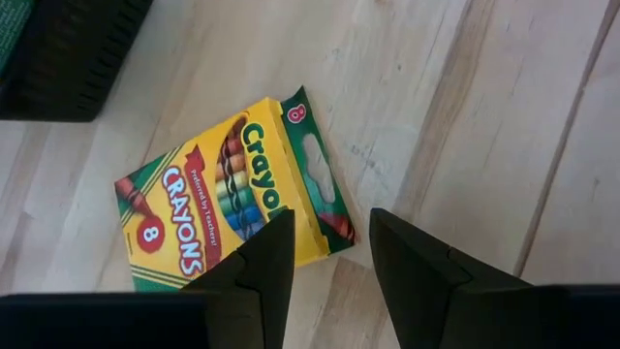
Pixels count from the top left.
Answer: to be horizontally centred in the photo, the yellow cardboard crayon box at (201, 199) moves right.
Left/right direction to push the yellow cardboard crayon box at (201, 199) to the black slotted basket at (78, 34): left.
The way the yellow cardboard crayon box at (201, 199) must go, vertically in the frame, to land at the black slotted basket at (78, 34) is up.
